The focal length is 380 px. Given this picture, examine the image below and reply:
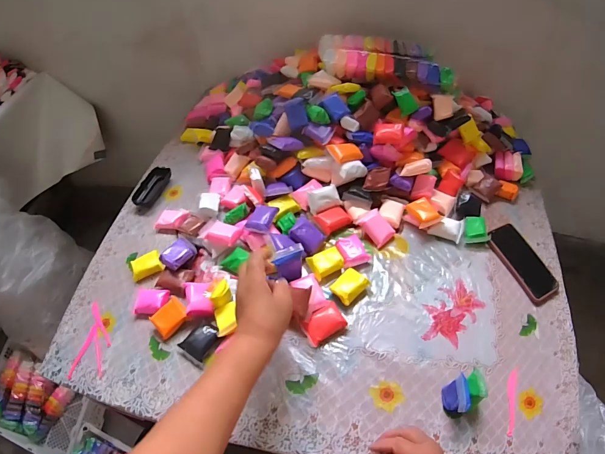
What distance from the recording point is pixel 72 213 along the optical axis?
1450 mm

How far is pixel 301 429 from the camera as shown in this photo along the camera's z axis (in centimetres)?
46.0

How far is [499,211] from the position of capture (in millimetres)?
721

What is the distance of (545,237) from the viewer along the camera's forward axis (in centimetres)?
69.3

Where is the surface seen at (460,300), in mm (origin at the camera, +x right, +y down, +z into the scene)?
(268, 117, 588)

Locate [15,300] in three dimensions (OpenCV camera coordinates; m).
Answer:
(-0.894, 0.197, 0.907)

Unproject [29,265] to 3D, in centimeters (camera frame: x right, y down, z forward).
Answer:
(-87.6, 9.5, 97.8)

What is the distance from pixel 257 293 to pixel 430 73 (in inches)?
23.04

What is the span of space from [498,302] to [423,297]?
0.141 m

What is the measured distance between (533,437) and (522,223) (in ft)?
1.454

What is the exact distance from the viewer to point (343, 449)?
0.438 m

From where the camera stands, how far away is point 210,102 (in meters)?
0.966

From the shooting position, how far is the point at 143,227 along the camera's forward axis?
731 millimetres

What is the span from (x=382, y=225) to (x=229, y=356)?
40.1 centimetres

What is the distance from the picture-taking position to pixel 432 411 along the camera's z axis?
1.527ft

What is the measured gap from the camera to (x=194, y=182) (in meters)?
0.813

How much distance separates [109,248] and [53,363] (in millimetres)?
262

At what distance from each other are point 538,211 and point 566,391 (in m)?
0.422
